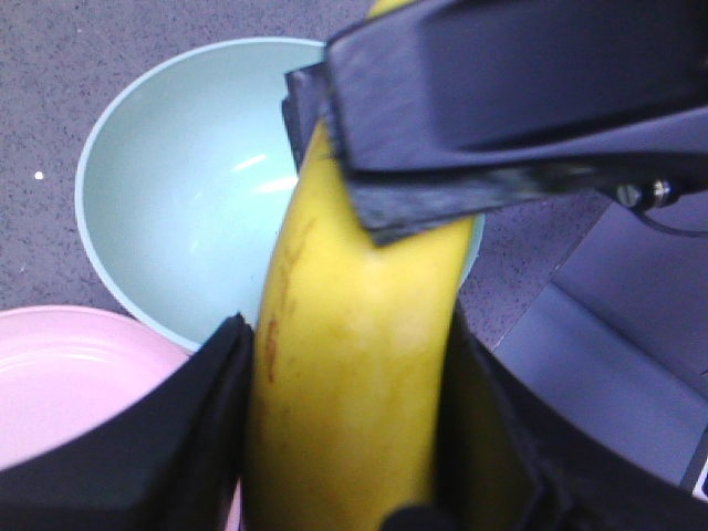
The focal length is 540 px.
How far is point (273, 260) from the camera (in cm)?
10.9
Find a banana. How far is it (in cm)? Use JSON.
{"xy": [355, 318], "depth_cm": 9.6}
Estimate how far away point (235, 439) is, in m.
0.103
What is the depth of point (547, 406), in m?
0.088
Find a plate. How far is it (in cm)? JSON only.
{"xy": [77, 364], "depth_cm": 29.1}
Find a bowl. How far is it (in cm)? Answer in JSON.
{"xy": [185, 174], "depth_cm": 33.3}
